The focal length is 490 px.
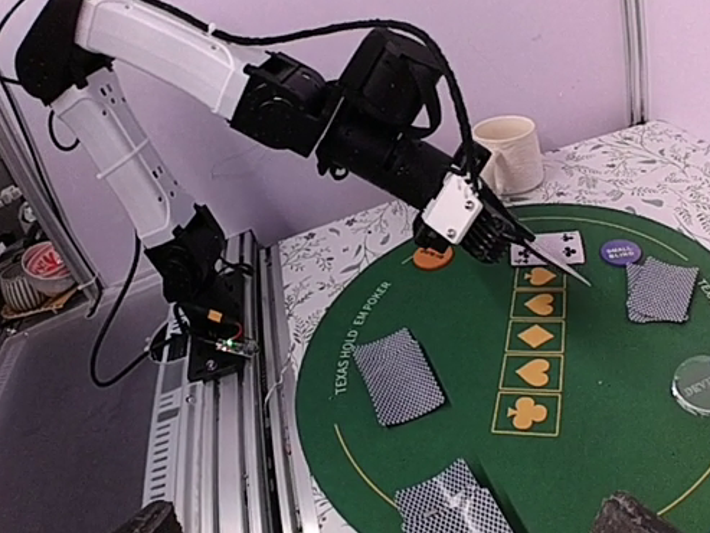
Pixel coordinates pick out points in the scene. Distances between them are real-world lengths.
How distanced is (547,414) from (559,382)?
1.38 inches

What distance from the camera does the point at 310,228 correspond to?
81.5 centimetres

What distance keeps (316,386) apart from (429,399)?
0.120 metres

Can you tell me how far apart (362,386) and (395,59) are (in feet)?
0.964

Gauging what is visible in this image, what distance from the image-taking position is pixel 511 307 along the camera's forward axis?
48.8 cm

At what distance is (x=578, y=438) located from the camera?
0.347m

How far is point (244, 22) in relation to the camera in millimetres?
626

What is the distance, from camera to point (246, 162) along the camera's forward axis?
2.431 ft

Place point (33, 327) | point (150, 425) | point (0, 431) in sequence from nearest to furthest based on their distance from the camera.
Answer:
point (150, 425)
point (0, 431)
point (33, 327)

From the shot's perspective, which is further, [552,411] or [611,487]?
[552,411]

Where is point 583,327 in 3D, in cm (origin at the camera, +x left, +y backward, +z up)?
(-22.0, -43.5, -5.8)

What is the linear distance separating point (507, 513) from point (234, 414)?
0.947 ft

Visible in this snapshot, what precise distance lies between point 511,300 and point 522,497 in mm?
223

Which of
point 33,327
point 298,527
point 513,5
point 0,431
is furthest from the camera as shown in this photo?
point 33,327

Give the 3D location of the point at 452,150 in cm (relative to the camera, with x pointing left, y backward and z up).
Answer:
(-16.0, -78.2, 19.1)

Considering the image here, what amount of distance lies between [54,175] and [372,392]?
0.601 meters

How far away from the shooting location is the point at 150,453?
46.4 cm

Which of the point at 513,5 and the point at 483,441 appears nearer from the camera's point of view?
the point at 483,441

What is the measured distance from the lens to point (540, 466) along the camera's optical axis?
1.113 feet

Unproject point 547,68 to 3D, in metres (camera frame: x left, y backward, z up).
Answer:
(-0.317, -0.730, 0.333)

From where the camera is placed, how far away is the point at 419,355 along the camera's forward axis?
0.463 m

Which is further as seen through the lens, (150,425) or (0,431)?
(0,431)

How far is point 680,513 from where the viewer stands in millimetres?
266
